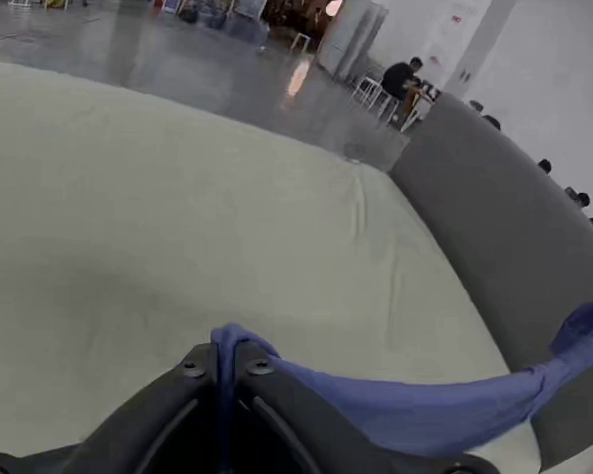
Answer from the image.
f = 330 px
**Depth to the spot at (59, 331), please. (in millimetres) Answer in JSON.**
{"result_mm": 406}

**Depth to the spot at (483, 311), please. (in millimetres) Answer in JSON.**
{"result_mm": 1103}

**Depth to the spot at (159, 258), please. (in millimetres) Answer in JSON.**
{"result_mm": 609}

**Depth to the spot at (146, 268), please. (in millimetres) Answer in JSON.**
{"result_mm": 576}

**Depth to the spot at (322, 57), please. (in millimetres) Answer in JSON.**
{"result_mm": 6408}

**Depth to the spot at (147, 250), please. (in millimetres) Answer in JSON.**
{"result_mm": 605}

